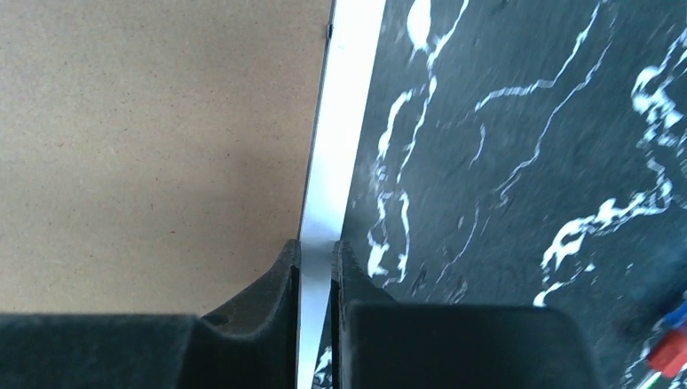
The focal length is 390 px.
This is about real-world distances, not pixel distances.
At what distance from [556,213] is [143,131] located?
0.574 ft

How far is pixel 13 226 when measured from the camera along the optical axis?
0.137m

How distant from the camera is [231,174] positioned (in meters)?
0.145

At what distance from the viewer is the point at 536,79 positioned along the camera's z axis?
0.150 meters

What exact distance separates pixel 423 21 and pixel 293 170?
0.071m

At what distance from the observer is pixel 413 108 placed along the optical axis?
147 millimetres

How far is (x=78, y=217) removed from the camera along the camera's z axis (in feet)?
0.461

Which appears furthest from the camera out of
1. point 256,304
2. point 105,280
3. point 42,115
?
point 105,280

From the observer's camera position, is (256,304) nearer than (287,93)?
Yes

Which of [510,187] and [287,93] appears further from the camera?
[510,187]

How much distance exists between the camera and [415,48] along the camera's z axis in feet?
0.456

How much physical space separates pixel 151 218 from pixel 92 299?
0.147 feet

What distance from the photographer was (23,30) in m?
0.119

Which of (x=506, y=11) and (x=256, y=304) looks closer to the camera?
(x=256, y=304)

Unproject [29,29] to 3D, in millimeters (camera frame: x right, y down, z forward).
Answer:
(-98, -52, 119)

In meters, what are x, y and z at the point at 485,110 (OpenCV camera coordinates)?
(0.055, -0.033, 0.152)

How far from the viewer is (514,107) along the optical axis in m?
0.153

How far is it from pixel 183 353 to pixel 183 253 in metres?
0.130

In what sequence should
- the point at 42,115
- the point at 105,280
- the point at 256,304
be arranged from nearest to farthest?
1. the point at 256,304
2. the point at 42,115
3. the point at 105,280

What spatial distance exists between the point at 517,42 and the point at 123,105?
5.63 inches

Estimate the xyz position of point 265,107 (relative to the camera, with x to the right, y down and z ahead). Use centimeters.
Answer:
(-2.8, -3.1, 13.8)

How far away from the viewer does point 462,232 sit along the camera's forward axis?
0.564ft

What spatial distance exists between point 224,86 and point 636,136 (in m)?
0.171
